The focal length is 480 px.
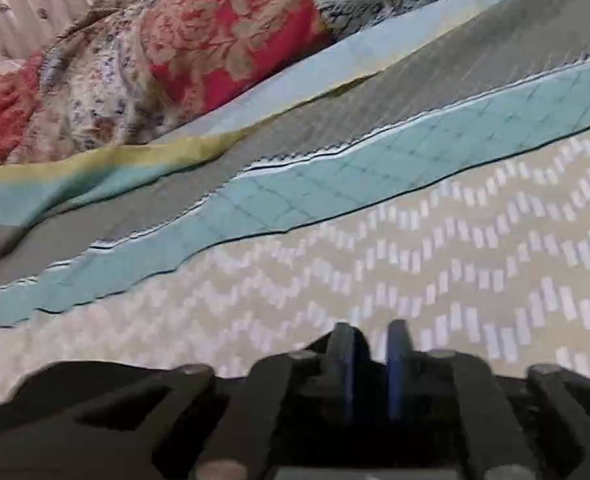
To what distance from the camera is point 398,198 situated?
312mm

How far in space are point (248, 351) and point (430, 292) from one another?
0.359 feet

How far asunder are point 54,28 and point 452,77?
1.136m

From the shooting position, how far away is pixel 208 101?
649 mm

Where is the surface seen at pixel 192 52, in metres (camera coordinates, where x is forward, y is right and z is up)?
(0.616, -0.143, 0.247)

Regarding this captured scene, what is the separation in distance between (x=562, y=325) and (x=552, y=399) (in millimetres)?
128

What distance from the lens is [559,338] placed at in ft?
0.579

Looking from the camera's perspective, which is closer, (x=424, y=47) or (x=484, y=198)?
(x=484, y=198)

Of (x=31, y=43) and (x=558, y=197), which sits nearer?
(x=558, y=197)

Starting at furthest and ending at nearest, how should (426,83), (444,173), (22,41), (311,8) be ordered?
1. (22,41)
2. (311,8)
3. (426,83)
4. (444,173)

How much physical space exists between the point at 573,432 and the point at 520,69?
350 millimetres

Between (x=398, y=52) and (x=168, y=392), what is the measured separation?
46.6 cm

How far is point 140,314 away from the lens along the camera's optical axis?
0.395m

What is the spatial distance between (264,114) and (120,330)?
0.907ft

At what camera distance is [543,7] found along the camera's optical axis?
0.375 meters

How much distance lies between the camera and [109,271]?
1.621 ft

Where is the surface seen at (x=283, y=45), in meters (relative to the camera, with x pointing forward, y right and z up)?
(0.598, -0.020, 0.248)

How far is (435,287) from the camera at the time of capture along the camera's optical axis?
239 mm

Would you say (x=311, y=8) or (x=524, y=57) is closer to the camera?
(x=524, y=57)

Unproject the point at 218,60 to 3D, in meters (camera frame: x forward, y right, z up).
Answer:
(0.618, -0.107, 0.235)

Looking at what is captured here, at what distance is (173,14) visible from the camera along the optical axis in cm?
63.1

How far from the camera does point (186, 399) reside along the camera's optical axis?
0.256ft

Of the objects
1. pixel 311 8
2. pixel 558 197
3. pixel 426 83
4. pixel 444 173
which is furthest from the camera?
pixel 311 8
